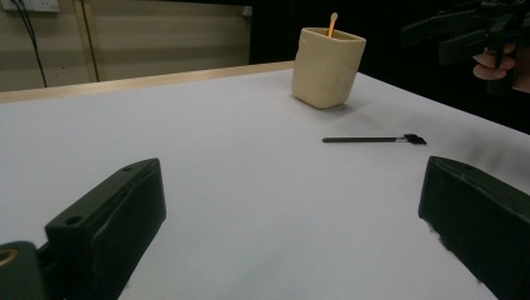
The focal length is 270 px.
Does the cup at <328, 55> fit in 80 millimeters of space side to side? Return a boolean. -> false
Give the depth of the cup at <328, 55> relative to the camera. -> about 390 millimeters
